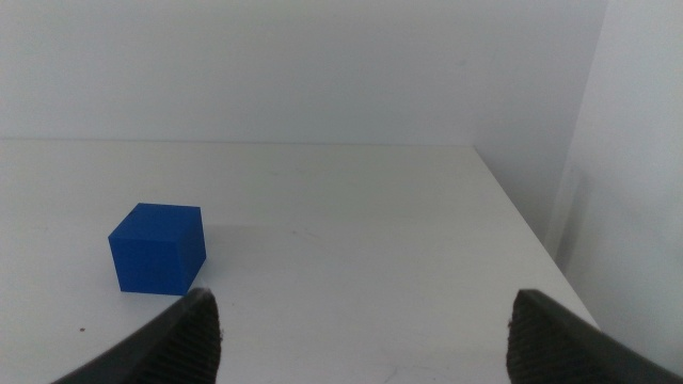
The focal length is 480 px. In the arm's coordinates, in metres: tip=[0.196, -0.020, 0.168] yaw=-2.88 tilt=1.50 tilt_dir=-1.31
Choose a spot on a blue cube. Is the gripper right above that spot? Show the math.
Blue cube: pixel (157, 236)
Spot straight below the gripper: below the picture
Offset right in the picture ≈ -0.140 m
Offset up in the picture ≈ 0.212 m
Picture right, in the arm's axes = (cos(yaw), sin(yaw)) = (cos(-2.88), sin(-2.88)) = (-0.966, -0.259)
Picture up, in the arm's axes = (-sin(yaw), cos(yaw)) = (0.259, -0.966)
Move = offset right × picture right + offset up × picture up = -0.140 × (-0.966, -0.259) + 0.212 × (0.259, -0.966) = (0.190, -0.169) m
Goal = tip + move = (0.196, -0.020) + (0.190, -0.169) = (0.386, -0.189) m
Distance to move = √(0.190² + (-0.169)²) = 0.254 m
Lined up (within 0.02 m)? 0.254 ≥ 0.02, so no
